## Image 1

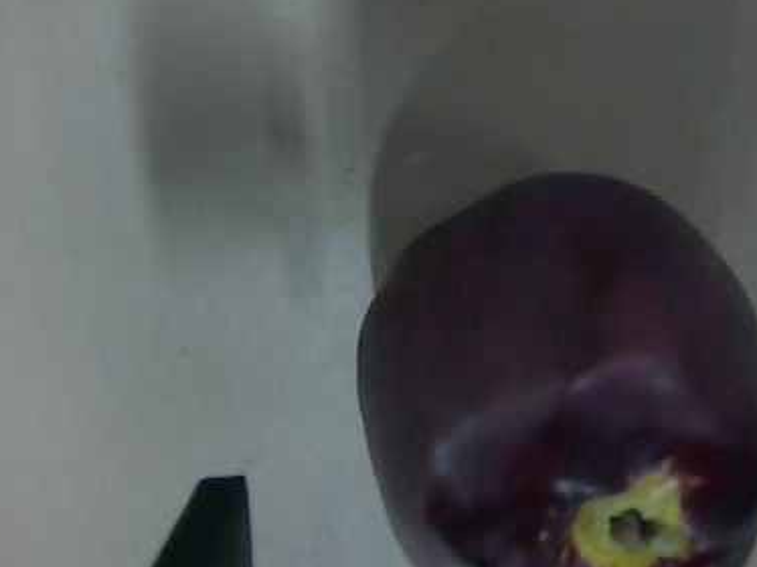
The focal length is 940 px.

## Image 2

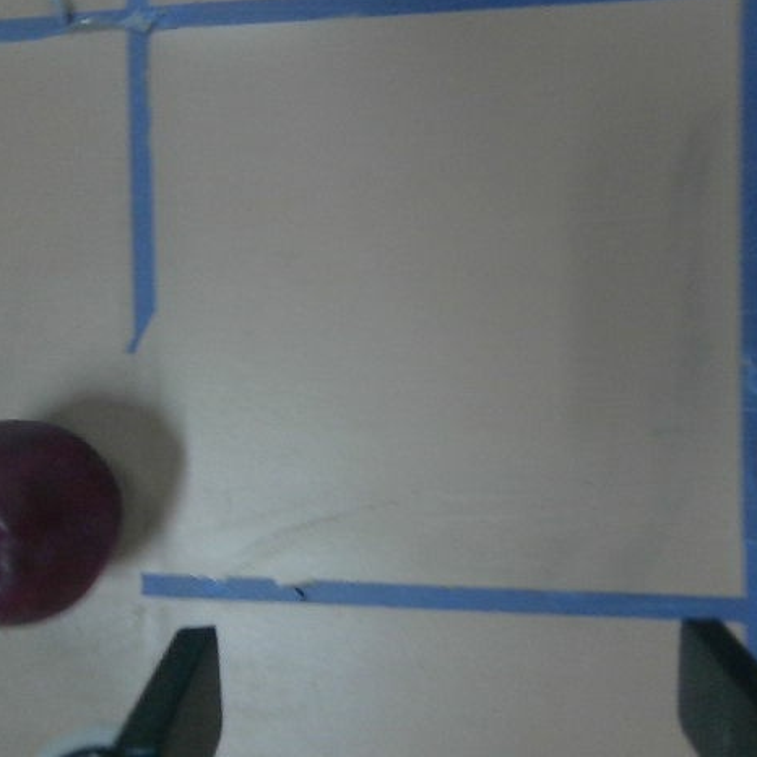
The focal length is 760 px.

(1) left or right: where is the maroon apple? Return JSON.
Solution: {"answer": "left"}
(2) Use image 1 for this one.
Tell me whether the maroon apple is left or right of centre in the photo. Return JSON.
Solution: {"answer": "right"}
